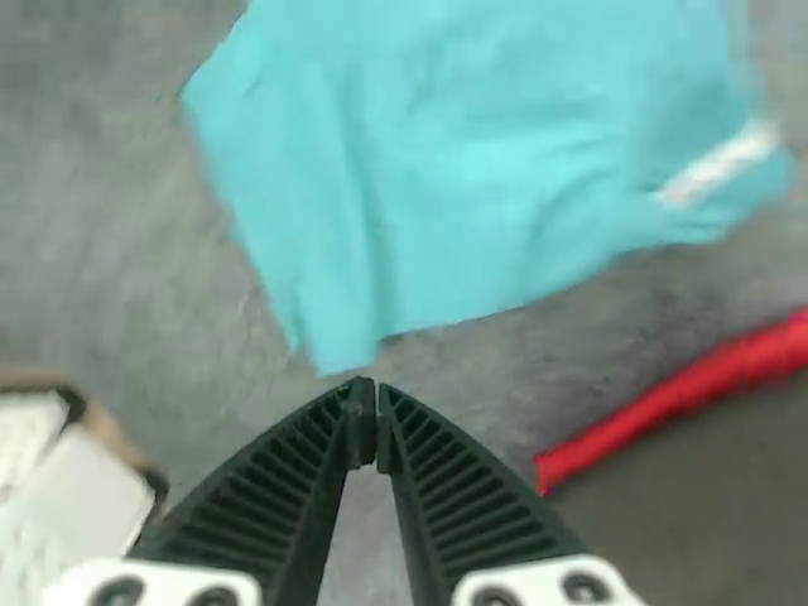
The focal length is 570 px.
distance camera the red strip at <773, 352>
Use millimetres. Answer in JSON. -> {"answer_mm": 252}
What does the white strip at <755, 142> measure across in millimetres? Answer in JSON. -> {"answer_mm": 15}
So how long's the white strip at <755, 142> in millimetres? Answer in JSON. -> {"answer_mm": 53}
